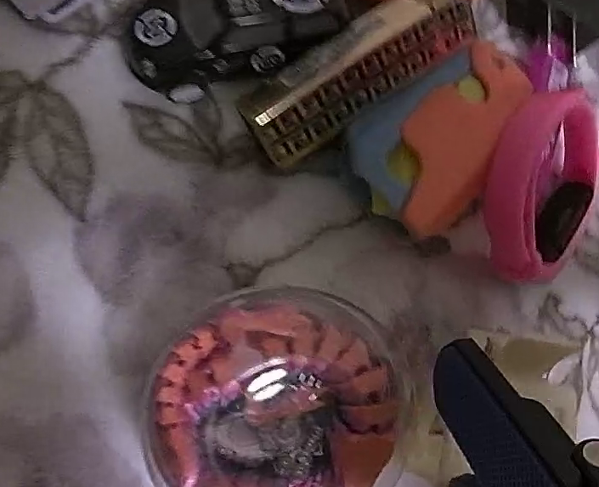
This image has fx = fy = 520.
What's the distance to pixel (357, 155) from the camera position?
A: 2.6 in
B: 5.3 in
B
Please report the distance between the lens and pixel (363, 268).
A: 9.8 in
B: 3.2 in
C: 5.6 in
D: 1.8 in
C
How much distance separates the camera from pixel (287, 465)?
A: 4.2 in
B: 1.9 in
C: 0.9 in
A
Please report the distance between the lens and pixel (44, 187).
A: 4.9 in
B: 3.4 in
A
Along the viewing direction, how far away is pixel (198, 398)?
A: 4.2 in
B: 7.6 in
A
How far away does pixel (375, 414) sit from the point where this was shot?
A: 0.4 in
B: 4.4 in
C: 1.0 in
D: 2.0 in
B
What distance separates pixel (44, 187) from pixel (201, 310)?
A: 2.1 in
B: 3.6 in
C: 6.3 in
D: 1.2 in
A
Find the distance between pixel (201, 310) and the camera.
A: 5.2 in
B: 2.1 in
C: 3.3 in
A
